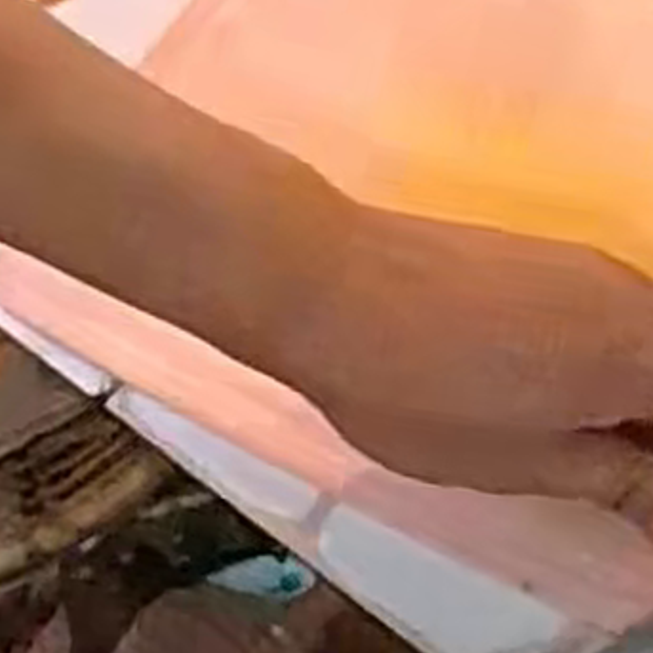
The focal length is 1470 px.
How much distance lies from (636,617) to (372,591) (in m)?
0.078

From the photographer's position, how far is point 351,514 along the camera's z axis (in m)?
0.445

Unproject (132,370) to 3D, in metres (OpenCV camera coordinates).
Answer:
(-0.061, 0.014, 0.478)

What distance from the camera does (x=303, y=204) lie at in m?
0.377

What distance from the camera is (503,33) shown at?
526 millimetres

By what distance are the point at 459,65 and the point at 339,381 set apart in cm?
17.4

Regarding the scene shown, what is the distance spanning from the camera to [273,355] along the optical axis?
1.284ft

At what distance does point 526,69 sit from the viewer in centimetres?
51.7

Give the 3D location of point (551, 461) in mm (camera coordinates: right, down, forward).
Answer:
(61, 37, 399)

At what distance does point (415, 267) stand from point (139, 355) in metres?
0.131

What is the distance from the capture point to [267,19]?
0.546m

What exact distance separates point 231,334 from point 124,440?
0.630 metres

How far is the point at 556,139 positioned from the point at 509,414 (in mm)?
147

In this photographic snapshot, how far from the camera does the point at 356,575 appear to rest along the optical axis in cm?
44.0

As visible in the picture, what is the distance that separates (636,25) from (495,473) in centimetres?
20.3

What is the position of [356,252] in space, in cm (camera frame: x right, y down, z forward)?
(0.8, -1.9, 37.9)

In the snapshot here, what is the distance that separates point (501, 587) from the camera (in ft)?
1.403

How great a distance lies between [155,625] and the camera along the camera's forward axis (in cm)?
138.0
